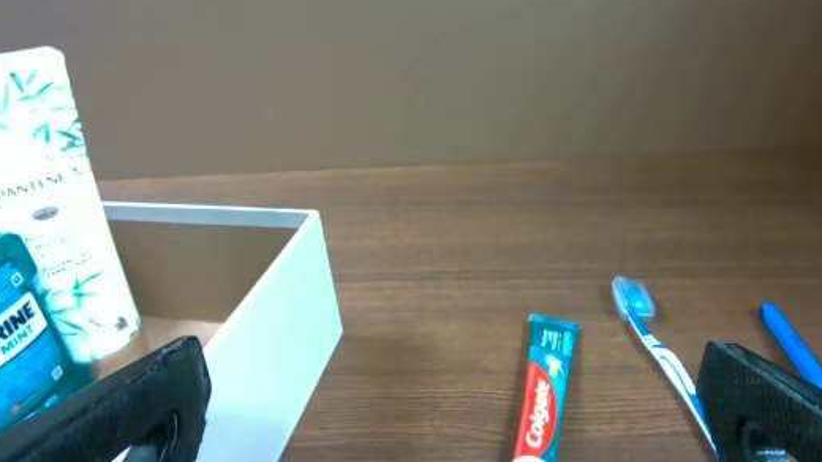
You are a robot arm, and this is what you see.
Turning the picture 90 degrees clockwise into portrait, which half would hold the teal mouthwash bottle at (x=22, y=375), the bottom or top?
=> top
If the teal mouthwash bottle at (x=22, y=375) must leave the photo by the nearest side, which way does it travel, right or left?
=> left
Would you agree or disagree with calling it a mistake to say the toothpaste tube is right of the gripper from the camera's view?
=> disagree
